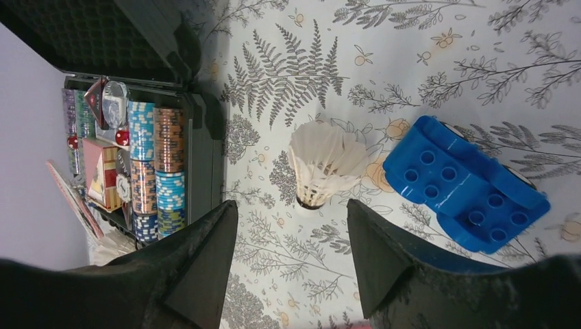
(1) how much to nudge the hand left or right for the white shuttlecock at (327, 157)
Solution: right by 0.026 meters
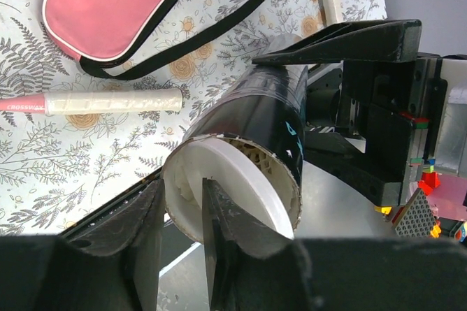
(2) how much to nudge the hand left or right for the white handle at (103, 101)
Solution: left by 0.096 meters
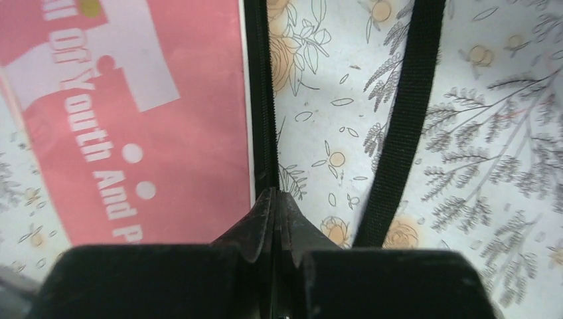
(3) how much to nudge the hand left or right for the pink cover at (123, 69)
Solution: left by 0.092 meters
